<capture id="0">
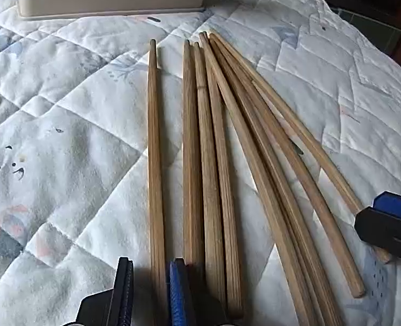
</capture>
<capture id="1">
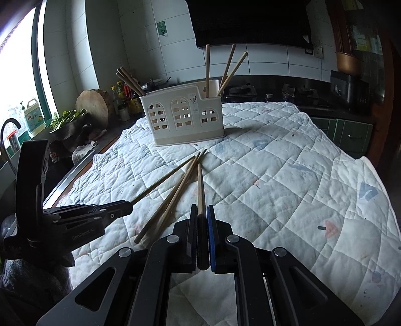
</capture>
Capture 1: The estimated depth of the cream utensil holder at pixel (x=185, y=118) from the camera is 351 millimetres.
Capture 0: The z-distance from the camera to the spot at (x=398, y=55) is 1080 millimetres.
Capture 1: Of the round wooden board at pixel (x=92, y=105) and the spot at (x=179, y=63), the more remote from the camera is the spot at (x=179, y=63).
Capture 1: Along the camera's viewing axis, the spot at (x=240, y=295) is 45 millimetres out.
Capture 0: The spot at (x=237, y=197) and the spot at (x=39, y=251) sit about 96 millimetres from each other.
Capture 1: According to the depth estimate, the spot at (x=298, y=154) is 277 millimetres from the camera.
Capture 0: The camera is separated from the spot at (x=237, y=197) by 163 millimetres.
